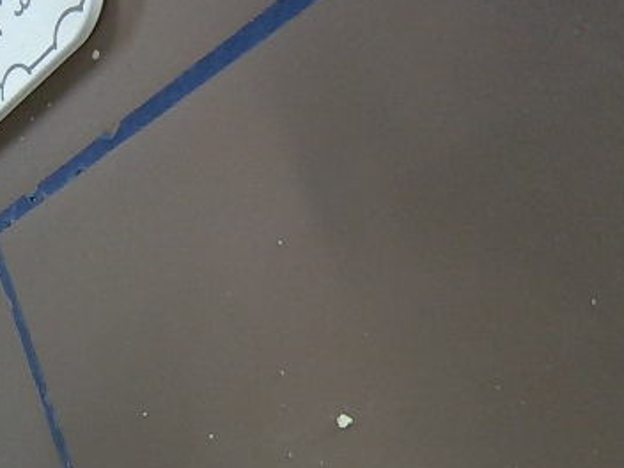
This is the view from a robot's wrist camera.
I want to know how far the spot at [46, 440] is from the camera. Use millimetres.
471 mm.
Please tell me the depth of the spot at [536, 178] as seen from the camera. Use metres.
0.274 m.
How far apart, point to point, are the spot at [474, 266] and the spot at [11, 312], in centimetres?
29.9 cm.
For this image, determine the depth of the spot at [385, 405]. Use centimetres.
32.2 cm.
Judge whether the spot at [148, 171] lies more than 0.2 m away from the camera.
Yes.
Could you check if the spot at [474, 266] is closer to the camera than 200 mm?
No.
